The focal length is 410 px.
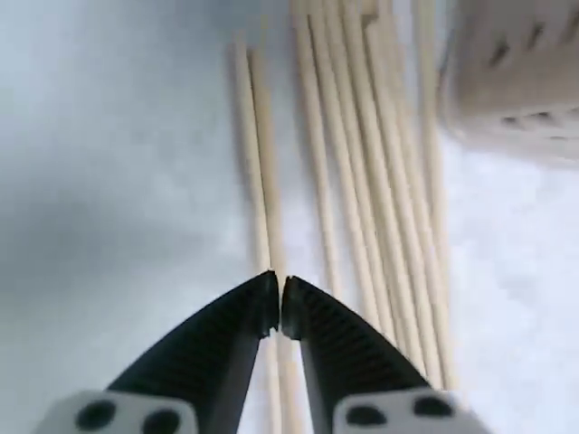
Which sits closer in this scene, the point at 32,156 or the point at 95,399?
the point at 95,399

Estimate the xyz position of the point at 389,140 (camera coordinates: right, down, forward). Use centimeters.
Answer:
(3.5, -3.0, 15.8)

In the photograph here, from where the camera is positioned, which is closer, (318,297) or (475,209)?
(318,297)

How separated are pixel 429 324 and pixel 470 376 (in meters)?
0.031

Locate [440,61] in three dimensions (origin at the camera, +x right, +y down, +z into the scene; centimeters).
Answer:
(5.4, -5.9, 15.4)

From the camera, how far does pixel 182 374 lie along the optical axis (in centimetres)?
8.6

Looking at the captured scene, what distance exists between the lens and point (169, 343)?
0.096m

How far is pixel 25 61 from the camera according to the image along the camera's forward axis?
0.477ft

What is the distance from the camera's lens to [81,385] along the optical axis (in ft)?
0.543

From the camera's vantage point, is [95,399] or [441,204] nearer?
[95,399]

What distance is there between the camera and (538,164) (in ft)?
0.538

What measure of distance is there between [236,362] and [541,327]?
0.476 feet

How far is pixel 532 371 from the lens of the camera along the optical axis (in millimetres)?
179

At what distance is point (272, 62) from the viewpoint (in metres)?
0.151

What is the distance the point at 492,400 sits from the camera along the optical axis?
17.9 centimetres

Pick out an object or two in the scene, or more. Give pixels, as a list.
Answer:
- basket [515,80]

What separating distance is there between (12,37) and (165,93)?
0.184ft

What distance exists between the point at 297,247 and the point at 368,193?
0.035 metres
